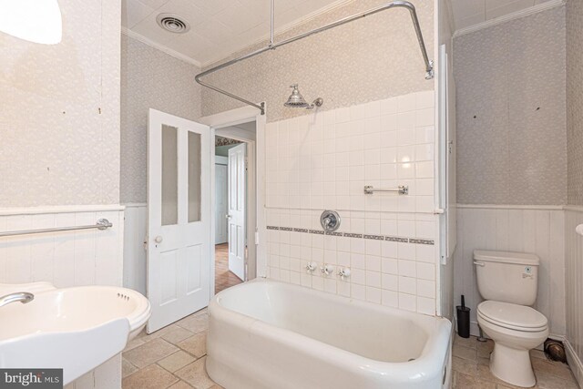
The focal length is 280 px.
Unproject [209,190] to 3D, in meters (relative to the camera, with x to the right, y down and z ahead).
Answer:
(-0.91, -0.04, 3.11)

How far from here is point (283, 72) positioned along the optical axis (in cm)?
249

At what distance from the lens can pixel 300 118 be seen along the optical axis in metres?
2.36

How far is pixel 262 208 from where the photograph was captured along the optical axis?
8.57 feet

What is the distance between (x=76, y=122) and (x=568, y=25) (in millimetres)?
3387

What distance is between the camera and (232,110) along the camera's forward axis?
288 cm

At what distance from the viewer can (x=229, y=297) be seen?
2.08m

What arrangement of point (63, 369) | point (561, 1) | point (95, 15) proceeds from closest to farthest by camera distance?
1. point (63, 369)
2. point (95, 15)
3. point (561, 1)

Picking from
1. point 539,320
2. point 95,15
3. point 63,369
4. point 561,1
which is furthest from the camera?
point 561,1

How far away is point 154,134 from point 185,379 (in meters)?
2.00

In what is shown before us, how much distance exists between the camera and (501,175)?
238 centimetres

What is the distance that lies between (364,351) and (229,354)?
35.2 inches

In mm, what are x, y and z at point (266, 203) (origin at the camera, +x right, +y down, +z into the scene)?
(-233, 85, 2584)

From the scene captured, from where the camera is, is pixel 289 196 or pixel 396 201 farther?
pixel 289 196

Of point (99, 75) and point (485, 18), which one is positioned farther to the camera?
point (485, 18)

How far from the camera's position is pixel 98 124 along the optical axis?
1.51m

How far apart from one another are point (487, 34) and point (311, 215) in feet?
7.24

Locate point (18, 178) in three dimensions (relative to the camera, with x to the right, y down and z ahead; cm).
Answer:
(-124, -7, 126)

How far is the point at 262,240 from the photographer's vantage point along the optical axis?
259 cm

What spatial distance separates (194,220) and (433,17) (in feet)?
8.82

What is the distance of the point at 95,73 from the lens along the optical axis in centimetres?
149

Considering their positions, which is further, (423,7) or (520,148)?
(520,148)

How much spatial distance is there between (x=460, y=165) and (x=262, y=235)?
193 centimetres
